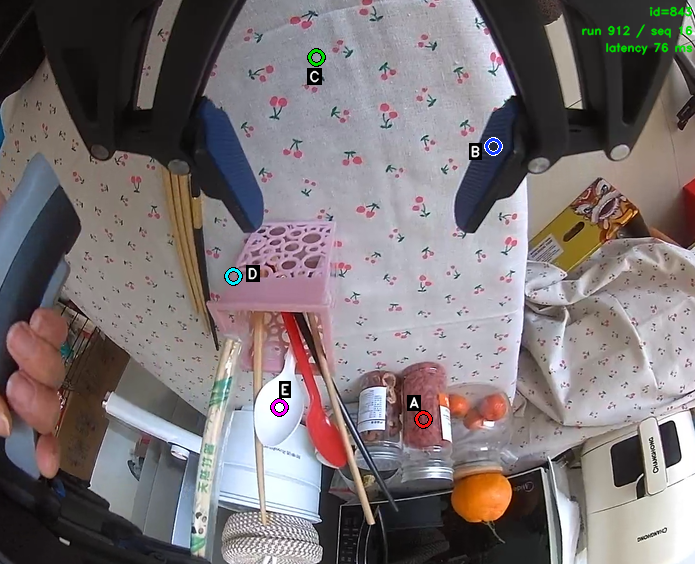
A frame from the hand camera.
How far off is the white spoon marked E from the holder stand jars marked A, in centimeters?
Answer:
17.7
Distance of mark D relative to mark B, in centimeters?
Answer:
17.3
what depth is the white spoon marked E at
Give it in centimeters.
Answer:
20.3
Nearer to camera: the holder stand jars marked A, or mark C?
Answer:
mark C
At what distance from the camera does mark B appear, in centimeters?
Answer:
7.4
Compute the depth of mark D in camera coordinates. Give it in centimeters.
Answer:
19.6
